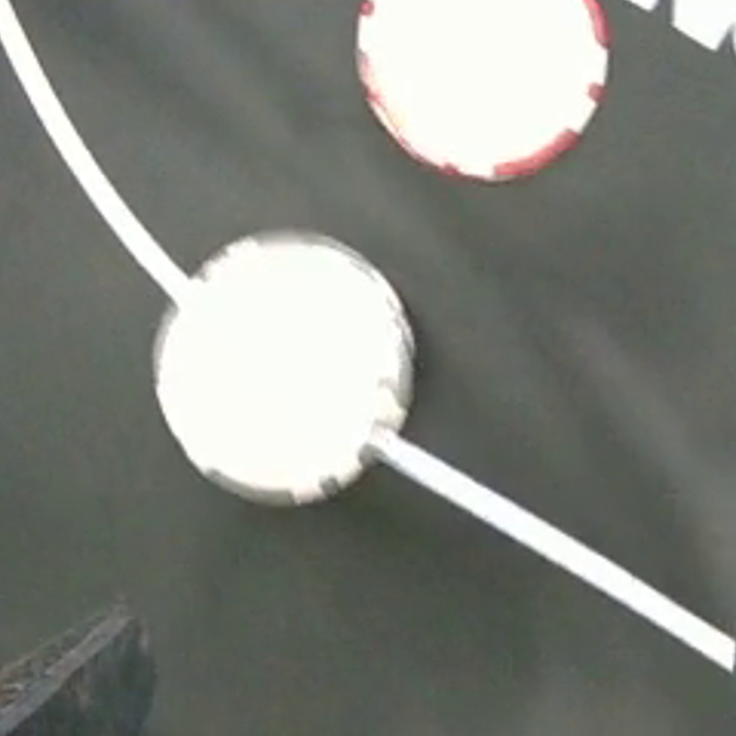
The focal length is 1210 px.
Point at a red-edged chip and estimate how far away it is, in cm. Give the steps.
Position in the image: (486, 50)
Opposite edges: (357, 50), (608, 50)
Size in pixels = 608 - 357 = 251 px
Real size ~ 4.3 cm
Distance from the camera = focal length * real size / size in pixels = 1210 * 4.3 / 251 = 20.7 cm
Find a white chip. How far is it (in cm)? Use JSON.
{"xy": [283, 369], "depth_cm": 20.5}
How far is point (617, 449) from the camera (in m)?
0.228
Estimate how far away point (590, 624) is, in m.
0.237
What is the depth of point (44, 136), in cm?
22.0
